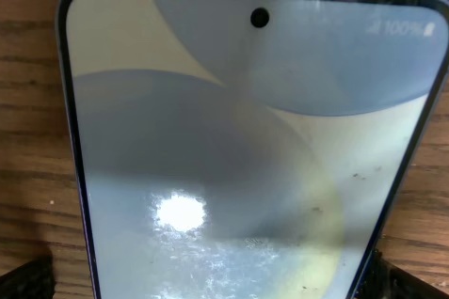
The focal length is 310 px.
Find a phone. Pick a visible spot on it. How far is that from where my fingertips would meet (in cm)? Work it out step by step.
Where the fingertips would meet: pixel (195, 277), depth ≈ 9.5 cm
Phone: pixel (250, 102), depth ≈ 6.3 cm
Ahead = object depth - fingertip depth = 6.3 - 9.5 = -3.2 cm
Right of the fingertips ≈ 1.2 cm
Down from the fingertips ≈ -4.7 cm
Total distance = √(ahead² + right² + down²) = √((-3.2)² + 1.2² + (-4.7)²) = 5.8 cm
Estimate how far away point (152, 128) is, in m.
0.066
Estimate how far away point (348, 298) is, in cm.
9.0
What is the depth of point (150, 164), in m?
0.070
